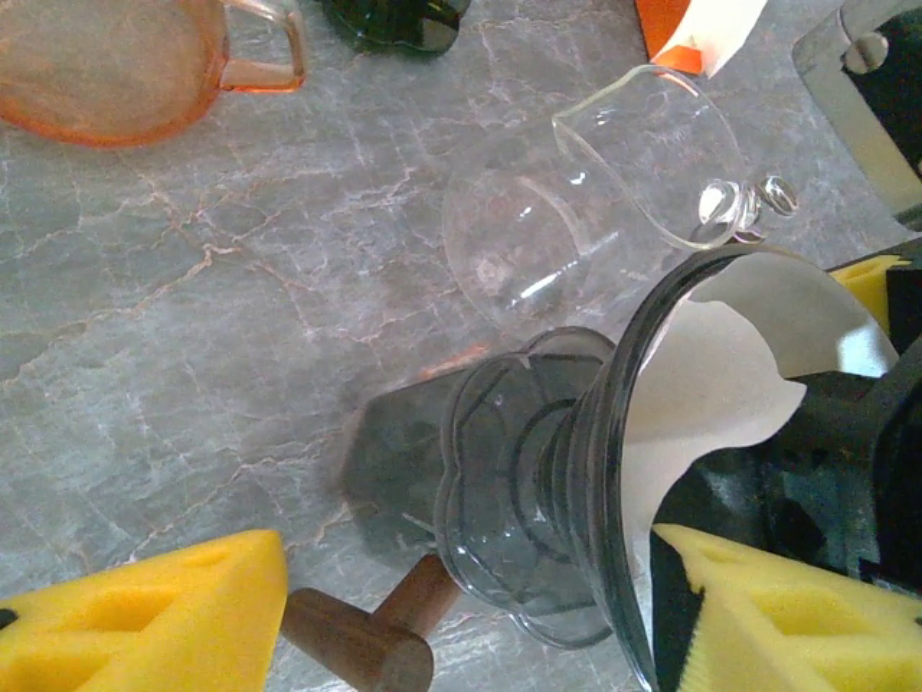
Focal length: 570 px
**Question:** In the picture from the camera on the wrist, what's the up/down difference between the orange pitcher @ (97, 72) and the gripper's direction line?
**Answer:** 2.9 inches up

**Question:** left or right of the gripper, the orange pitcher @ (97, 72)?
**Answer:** left

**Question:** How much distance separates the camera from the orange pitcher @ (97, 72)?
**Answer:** roughly 9.0 inches

